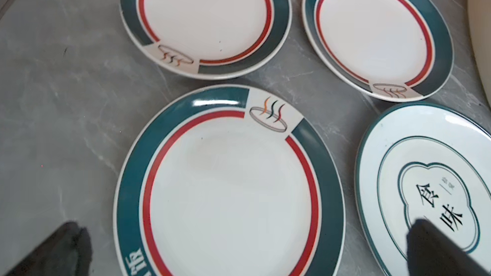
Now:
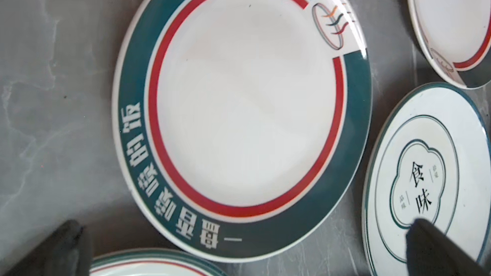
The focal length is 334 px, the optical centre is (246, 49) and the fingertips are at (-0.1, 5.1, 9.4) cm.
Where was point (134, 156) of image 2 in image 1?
out of view
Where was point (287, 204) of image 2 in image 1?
out of view
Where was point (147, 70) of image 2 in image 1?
[139, 222]
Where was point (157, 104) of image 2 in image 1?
[155, 244]
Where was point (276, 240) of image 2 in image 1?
out of view
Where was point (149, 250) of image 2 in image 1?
out of view
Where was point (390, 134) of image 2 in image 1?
[372, 172]
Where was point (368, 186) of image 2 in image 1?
[367, 228]
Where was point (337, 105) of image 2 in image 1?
[306, 172]
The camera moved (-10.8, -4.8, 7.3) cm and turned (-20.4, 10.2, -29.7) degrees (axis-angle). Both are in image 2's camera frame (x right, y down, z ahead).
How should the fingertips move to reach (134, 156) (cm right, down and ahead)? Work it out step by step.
In image 1: out of view, so can't triangulate
Depth: about 18.9 cm
Right of the camera: about -6.3 cm
Down from the camera: about 5.6 cm
Offset = (right, down, depth) - fingertips = (-6.3, 5.6, 18.9) - (-0.1, 5.1, 9.4) = (-6.2, 0.5, 9.5) cm
Between the fingers? no
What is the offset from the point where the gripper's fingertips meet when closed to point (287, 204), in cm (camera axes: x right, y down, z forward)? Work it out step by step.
In image 1: out of view, so can't triangulate
Depth: about 25.0 cm
Right of the camera: about 3.1 cm
Down from the camera: about 10.9 cm
Offset = (right, down, depth) - fingertips = (3.1, 10.9, 25.0) - (-0.1, 5.1, 9.4) = (3.2, 5.8, 15.6) cm
Between the fingers? no
